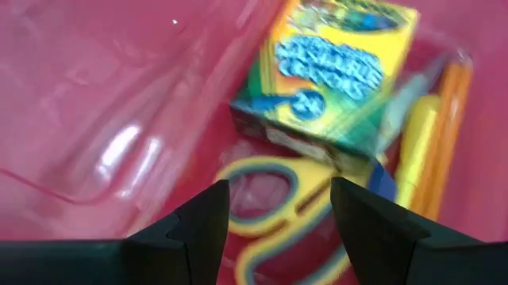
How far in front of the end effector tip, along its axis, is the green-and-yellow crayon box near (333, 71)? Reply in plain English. That'd be 0.036 m.
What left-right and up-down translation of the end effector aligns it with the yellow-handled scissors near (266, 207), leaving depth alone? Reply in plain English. 0.005 m left and 0.022 m down.
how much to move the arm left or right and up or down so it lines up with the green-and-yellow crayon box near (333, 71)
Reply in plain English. Just 0.028 m right and 0.046 m up.
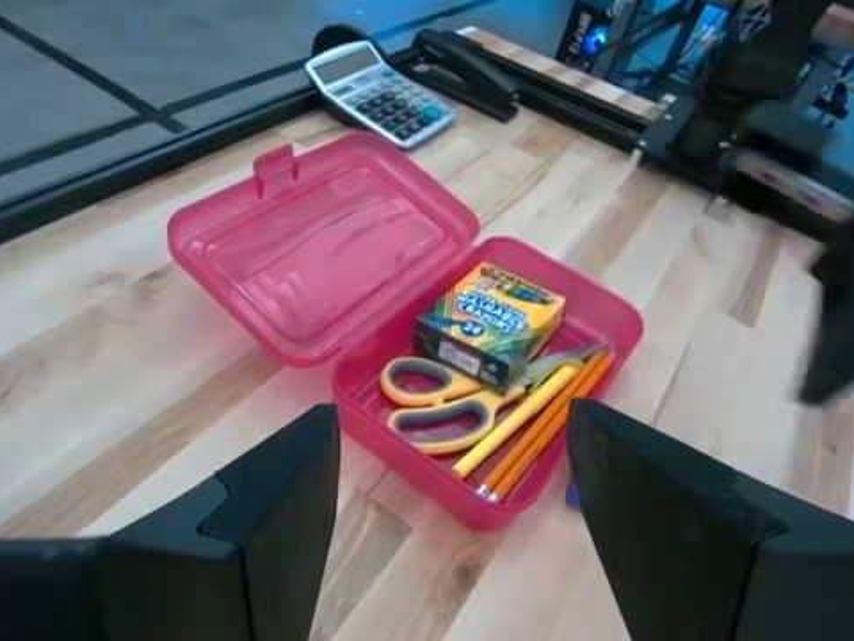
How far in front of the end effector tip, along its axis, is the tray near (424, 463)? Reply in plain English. That'd be 0.180 m.
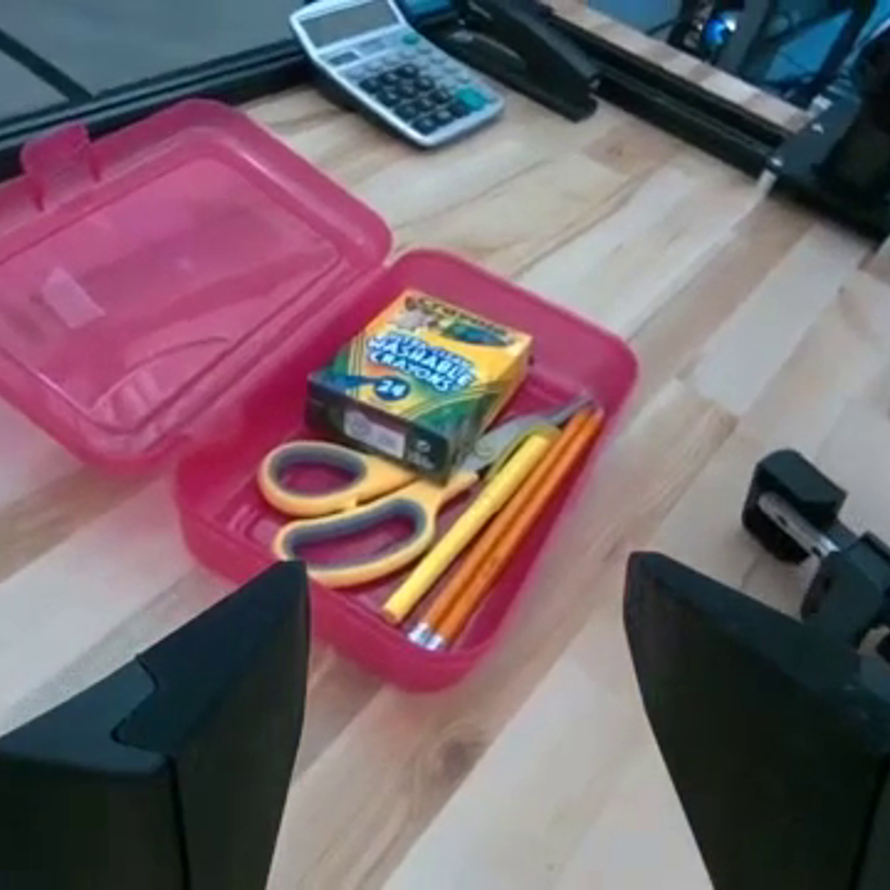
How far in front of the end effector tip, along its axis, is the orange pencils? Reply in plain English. That'd be 0.224 m.
